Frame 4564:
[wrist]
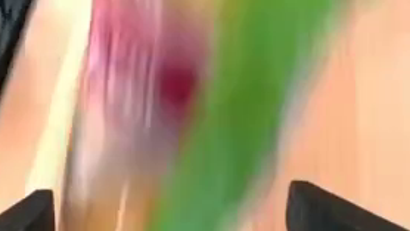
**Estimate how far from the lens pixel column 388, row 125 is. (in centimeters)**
24.7 cm.

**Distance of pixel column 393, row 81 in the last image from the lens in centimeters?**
26.0 cm.

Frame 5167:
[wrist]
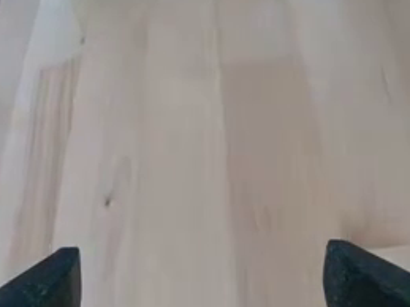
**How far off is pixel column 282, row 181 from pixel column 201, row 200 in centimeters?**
3.9 cm.

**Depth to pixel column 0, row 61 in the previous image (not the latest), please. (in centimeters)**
33.3 cm.

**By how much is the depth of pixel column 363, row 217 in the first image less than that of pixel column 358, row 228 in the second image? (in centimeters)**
12.7 cm.

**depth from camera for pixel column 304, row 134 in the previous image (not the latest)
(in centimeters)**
25.5 cm.

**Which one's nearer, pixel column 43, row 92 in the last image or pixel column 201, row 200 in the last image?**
Pixel column 201, row 200 in the last image.

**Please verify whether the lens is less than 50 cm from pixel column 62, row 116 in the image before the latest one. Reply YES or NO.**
YES.

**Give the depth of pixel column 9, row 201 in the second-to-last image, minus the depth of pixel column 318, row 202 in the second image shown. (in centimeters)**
4.1 cm.

